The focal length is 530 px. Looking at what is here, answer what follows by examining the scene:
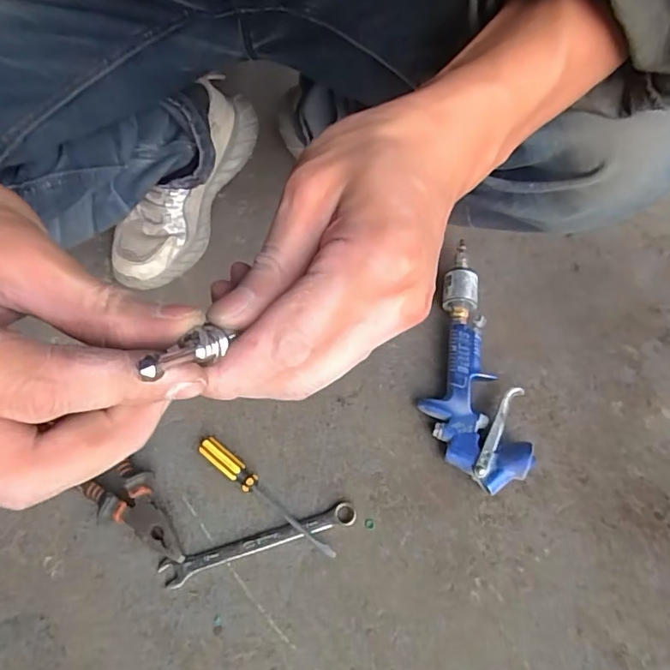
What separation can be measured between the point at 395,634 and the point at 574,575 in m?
0.172

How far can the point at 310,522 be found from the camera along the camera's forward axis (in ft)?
1.632

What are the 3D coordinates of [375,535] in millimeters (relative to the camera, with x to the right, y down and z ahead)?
(38, 190, 498)

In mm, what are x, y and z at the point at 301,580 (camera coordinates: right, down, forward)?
(-31, 223, 479)

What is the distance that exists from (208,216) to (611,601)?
1.939 ft

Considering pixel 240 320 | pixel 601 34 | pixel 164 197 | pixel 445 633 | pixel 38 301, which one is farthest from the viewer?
pixel 164 197

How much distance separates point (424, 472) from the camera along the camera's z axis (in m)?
0.523

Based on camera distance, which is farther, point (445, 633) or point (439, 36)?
point (445, 633)

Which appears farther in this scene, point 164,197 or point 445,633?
point 164,197

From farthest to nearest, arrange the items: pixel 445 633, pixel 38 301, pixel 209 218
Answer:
1. pixel 209 218
2. pixel 445 633
3. pixel 38 301

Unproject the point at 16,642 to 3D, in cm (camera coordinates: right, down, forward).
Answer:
(-27.5, 26.5, 45.6)

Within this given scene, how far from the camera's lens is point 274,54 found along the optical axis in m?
0.473

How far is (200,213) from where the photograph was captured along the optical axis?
0.644m

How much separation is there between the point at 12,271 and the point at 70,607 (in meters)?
0.434

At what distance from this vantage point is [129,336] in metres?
0.157

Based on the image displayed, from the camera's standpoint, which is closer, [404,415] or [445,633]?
[445,633]

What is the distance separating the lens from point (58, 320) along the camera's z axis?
157 mm

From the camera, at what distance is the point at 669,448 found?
53.2cm

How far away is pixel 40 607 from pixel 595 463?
53.8 cm

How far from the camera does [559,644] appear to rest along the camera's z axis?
0.454 metres

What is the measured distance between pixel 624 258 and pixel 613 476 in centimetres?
27.5

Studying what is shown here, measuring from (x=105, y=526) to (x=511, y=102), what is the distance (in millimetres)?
492

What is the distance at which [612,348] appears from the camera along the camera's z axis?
58.6cm
